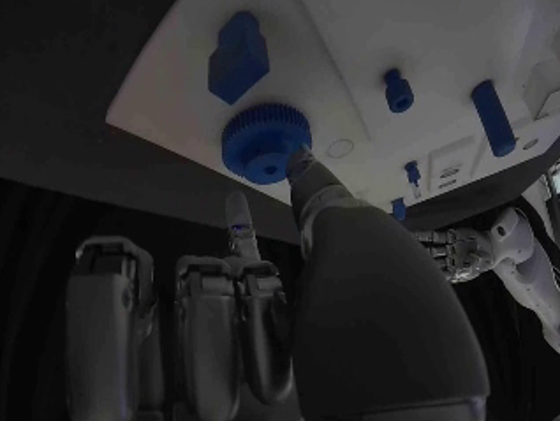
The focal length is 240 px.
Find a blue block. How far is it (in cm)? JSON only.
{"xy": [238, 55], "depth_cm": 7.1}
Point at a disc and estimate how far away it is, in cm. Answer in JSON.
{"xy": [266, 140], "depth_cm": 13.3}
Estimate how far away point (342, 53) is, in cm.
8.7
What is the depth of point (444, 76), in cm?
10.3
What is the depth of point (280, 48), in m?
0.095
